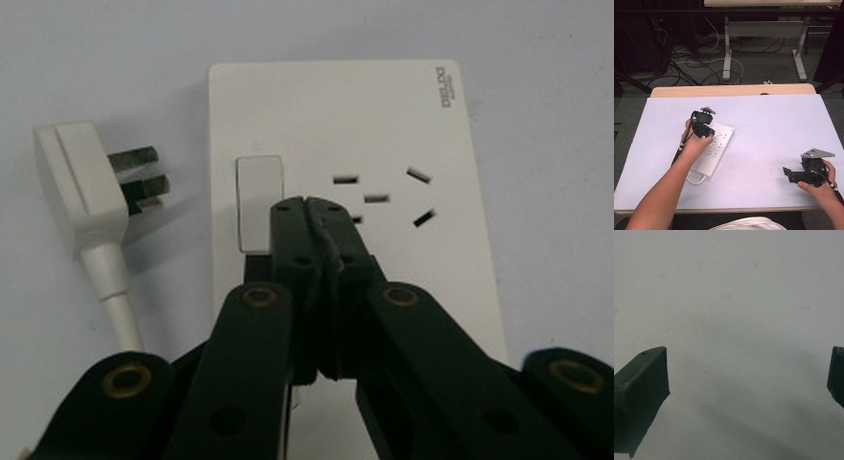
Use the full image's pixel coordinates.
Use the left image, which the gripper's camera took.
Query: Measure the spot at x=218, y=276 to the rocker switch located at x=256, y=188, straight line. (in millimetres) A rough figure will do. Digits only.
Result: 29
Query: Which one is deeper in the image, the rocker switch located at x=256, y=188 or the spot at x=85, y=56?
Result: spot at x=85, y=56
Query: From the spot at x=309, y=202, how far is the spot at x=101, y=52? (in millimetres) A rough figure will do. Digits only.
Result: 116
Query: Find the distance between the spot at x=101, y=52 and the camera. (in millimetres) A rough figure will do. Digits only.
Result: 156
Query: If you measured from the camera, how much farther would the spot at x=469, y=22 be than the spot at x=218, y=276? (in millimetres) A rough figure will do. Digits only.
Result: 58
Query: What's the z-distance of the spot at x=579, y=265 from the camera? (in millimetres) A rough figure will do. Digits only.
Result: 160
Query: Measure how far the spot at x=413, y=81 and the spot at x=579, y=265 are from each other. (in millimetres) A rough figure will do. Digits only.
Result: 92
